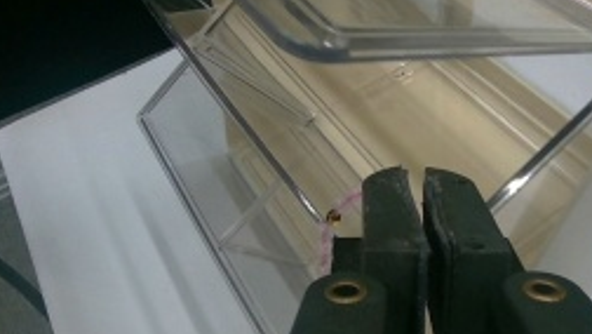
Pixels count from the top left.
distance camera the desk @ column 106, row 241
About 401 mm.
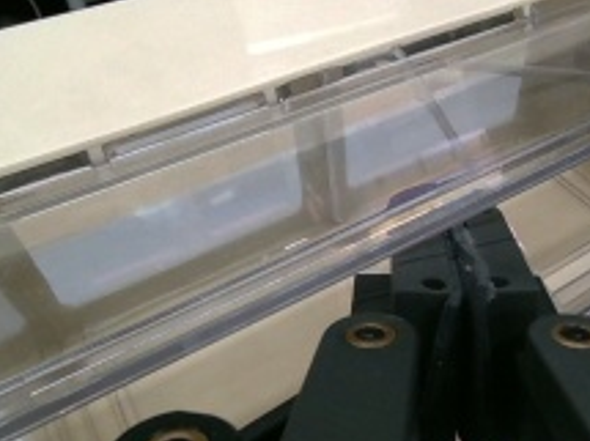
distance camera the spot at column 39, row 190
About 135 mm.
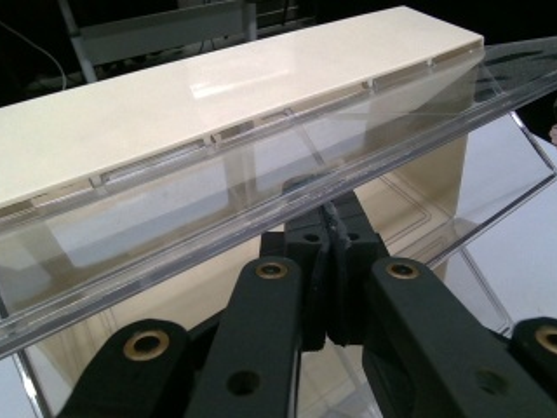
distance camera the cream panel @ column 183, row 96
About 170 mm.
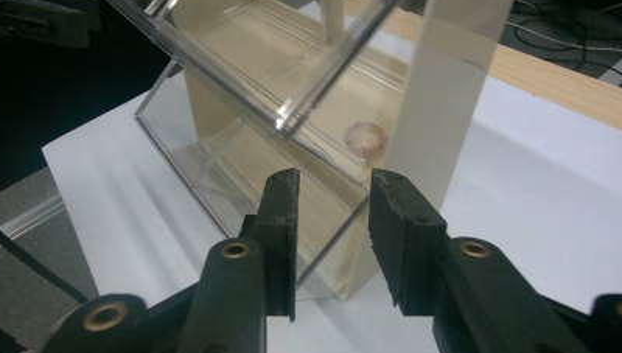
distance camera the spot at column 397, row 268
About 82 mm.
